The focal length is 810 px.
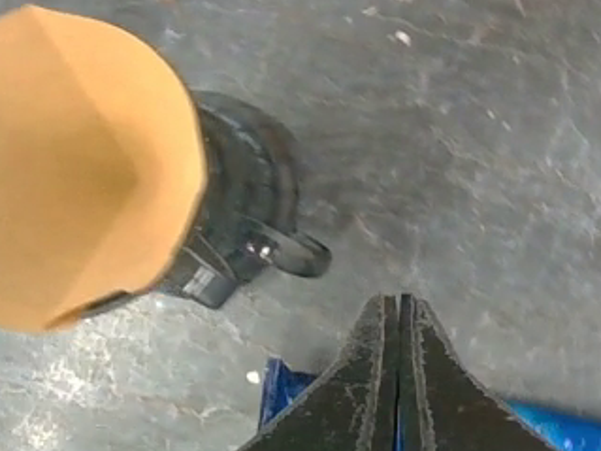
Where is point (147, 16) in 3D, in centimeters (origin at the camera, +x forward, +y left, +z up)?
(47.1, 8.4, 11.8)

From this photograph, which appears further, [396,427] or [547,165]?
[547,165]

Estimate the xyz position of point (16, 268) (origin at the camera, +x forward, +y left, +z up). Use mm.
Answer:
(283, 92, -14)

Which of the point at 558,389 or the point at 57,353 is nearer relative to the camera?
the point at 558,389

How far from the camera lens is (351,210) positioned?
0.448 metres

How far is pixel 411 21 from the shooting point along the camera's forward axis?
0.445 meters

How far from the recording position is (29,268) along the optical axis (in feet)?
0.925

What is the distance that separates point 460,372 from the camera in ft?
0.345

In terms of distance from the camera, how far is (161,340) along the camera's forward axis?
1.527 feet

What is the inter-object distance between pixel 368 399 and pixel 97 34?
0.217 meters

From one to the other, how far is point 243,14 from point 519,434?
407mm

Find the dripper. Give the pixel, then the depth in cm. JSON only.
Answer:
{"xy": [227, 219], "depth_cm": 36.1}

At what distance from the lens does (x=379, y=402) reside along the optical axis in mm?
95

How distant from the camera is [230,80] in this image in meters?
0.462

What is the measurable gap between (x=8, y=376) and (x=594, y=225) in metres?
0.337

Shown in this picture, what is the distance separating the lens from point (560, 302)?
426 mm

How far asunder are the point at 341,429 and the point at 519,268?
0.363 meters

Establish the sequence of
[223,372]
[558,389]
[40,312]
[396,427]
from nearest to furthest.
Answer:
[396,427]
[40,312]
[558,389]
[223,372]
